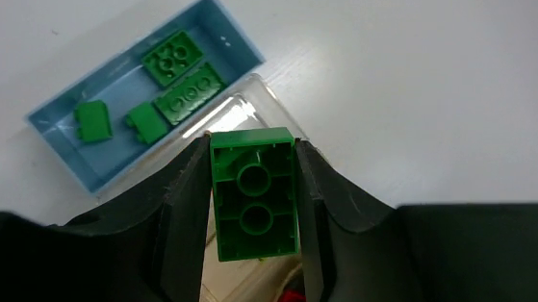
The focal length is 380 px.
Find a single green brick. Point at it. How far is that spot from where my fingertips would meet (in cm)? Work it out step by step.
Where the fingertips would meet: pixel (254, 146), depth ≈ 14.9 cm
Single green brick: pixel (254, 200), depth ≈ 13.9 cm
Forward = object depth - fingertip depth = 13.9 - 14.9 = -1.0 cm
Right of the fingertips ≈ 0.1 cm
Down from the fingertips ≈ 1.9 cm
Distance = √(forward² + right² + down²) = √((-1.0)² + 0.1² + 1.9²) = 2.1 cm
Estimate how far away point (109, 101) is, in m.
0.340
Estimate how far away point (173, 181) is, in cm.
9.8
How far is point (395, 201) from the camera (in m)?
0.414
